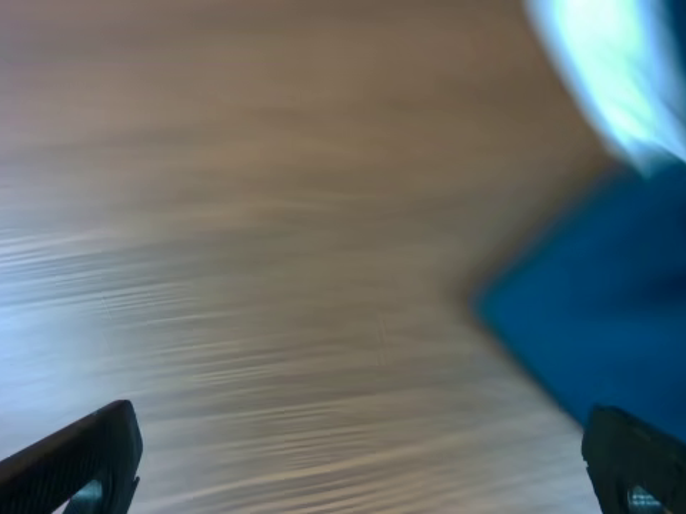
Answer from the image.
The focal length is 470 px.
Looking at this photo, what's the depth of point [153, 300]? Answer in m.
Approximately 0.219 metres.
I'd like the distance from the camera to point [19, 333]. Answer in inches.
Estimated at 8.5 inches.
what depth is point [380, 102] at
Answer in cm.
Around 23.4 centimetres.
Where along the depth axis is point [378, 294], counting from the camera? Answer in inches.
Maybe 8.7 inches.
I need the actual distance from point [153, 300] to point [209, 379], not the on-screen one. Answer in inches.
I'd say 1.8 inches.
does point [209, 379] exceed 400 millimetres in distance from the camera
no
